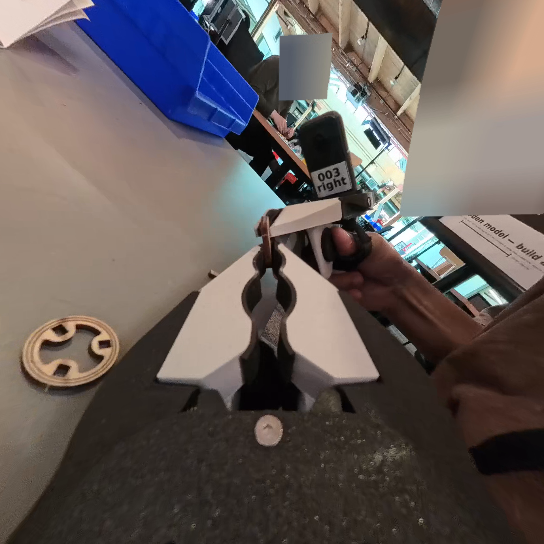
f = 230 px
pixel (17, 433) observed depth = 2.4 inches
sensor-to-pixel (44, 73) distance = 6.7 inches
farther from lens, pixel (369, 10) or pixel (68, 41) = pixel (369, 10)
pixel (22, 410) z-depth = 2.5 inches
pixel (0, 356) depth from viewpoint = 2.6 inches
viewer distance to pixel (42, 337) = 2.9 inches
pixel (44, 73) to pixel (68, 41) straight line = 4.7 inches
